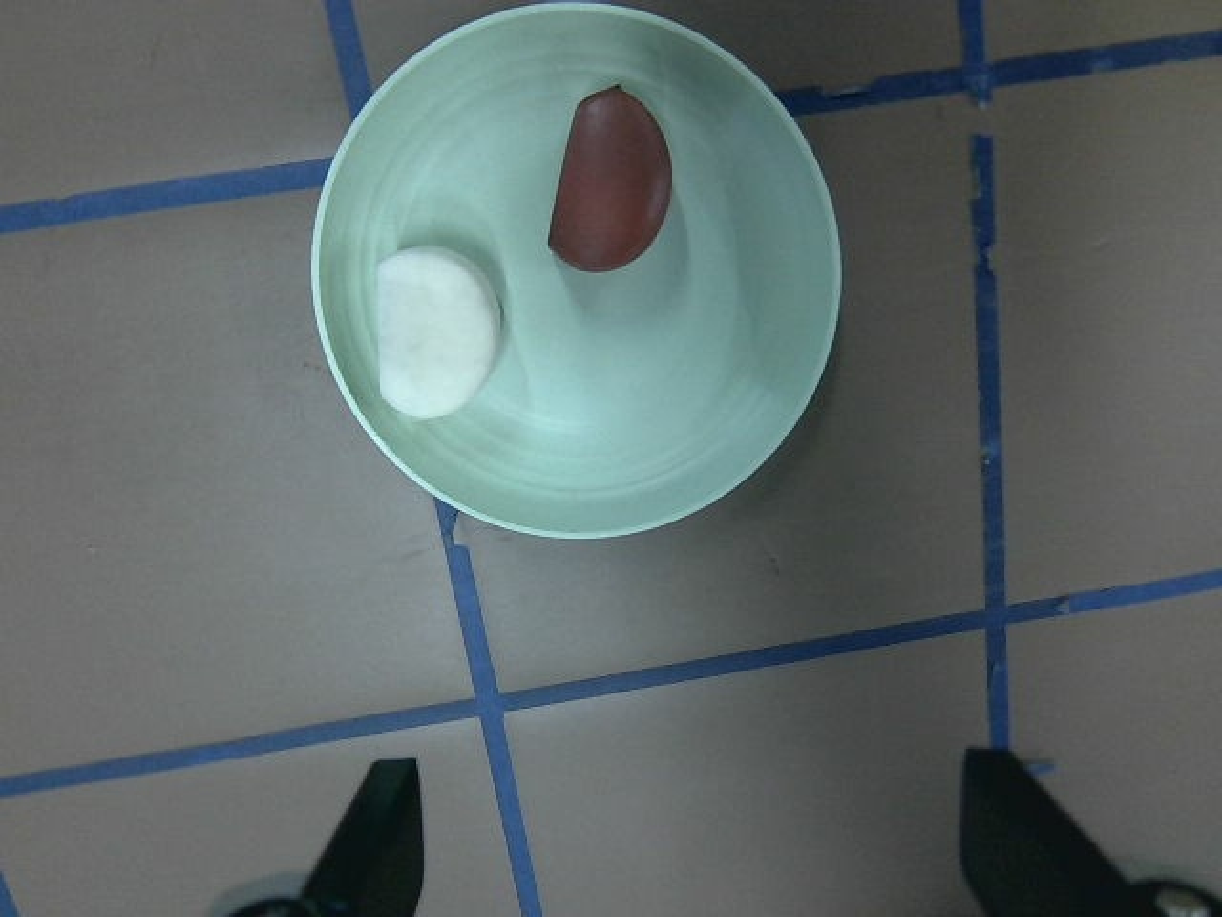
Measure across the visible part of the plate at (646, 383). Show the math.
Physical size ≈ 19.7 cm
Edges: (312, 270), (839, 270)
Size in pixels = 839 - 312 = 527 px
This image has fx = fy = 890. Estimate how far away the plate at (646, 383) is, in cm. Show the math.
Distance = focal length * physical size / size in pixels = 890 * 19.7 / 527 = 33.3 cm
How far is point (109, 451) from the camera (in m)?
0.362
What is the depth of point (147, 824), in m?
0.409
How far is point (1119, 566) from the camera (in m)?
0.415
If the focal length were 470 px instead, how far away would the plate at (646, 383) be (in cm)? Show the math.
Distance = focal length * physical size / size in pixels = 470 * 19.7 / 527 = 17.6 cm
